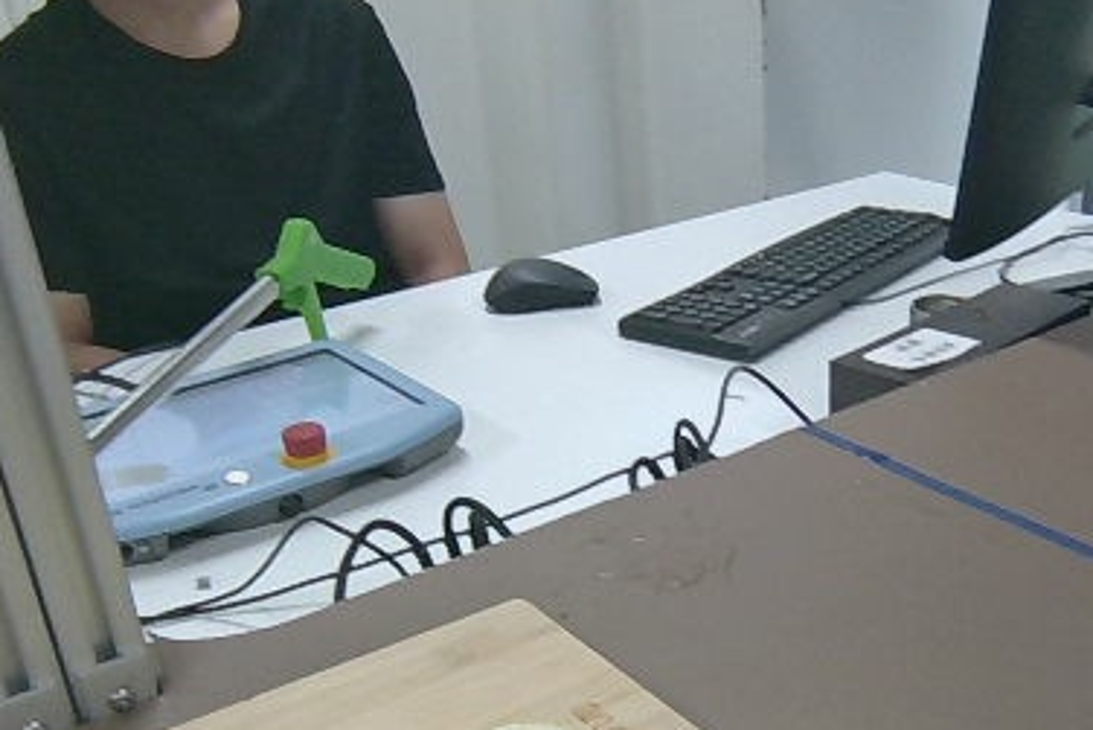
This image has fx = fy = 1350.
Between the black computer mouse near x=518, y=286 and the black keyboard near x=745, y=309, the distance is 22.3 cm.
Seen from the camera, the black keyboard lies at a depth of 119.7 cm.
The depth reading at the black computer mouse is 126.2 cm.
